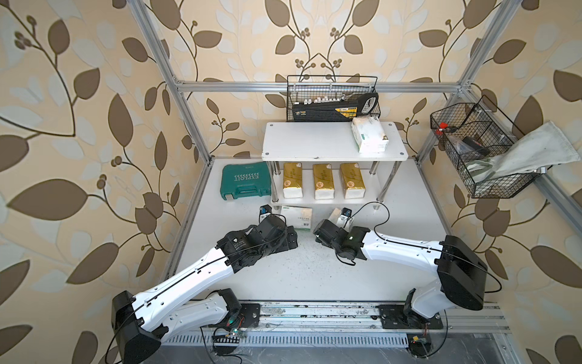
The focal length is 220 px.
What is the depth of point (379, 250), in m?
0.55
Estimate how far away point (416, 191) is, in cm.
109.0
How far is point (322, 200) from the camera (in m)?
0.98
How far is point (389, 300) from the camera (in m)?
0.79
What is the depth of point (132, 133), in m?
0.73
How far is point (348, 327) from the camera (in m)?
0.74
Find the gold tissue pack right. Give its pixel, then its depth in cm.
(353, 186), 93.3 cm
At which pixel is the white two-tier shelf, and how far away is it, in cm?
(309, 144), 79.6 cm
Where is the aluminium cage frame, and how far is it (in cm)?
(185, 91), 96.6 cm
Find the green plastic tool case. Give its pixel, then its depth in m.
(247, 179), 1.070 m
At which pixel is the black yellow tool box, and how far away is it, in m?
(341, 108), 0.827 m
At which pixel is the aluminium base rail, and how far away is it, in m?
(280, 324), 0.740 m
